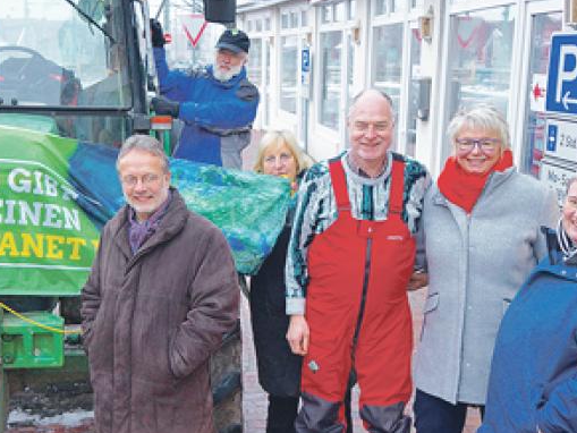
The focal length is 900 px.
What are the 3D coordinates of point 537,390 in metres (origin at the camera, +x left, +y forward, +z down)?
(-0.76, 2.78, 0.53)

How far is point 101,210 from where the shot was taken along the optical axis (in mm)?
3482

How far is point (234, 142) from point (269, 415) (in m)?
2.95

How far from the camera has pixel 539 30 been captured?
6566 millimetres

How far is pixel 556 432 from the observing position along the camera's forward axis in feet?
8.82

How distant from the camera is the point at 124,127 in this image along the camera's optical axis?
14.8 feet

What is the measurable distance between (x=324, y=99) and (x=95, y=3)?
12.0 metres

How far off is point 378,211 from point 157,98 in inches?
77.6

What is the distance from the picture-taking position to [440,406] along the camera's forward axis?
349 centimetres

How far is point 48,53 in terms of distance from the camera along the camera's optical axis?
14.8ft

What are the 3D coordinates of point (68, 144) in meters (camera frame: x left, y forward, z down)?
(0.88, 3.54, -0.29)

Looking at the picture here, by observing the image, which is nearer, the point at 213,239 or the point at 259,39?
the point at 213,239

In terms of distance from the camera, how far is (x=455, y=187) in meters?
3.29

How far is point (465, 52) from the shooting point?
8.54m

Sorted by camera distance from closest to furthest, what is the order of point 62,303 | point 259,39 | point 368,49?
point 62,303, point 368,49, point 259,39

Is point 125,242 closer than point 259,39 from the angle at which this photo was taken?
Yes

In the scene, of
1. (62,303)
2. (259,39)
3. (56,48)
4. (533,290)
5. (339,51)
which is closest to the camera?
(533,290)

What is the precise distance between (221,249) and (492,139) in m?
1.03

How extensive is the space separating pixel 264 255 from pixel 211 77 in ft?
10.3

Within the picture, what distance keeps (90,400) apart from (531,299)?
10.2 feet

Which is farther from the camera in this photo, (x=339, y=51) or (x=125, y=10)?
(x=339, y=51)

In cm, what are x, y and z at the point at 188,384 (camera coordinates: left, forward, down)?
(35, 309, 59)

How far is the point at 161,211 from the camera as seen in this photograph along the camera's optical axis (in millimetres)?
3025
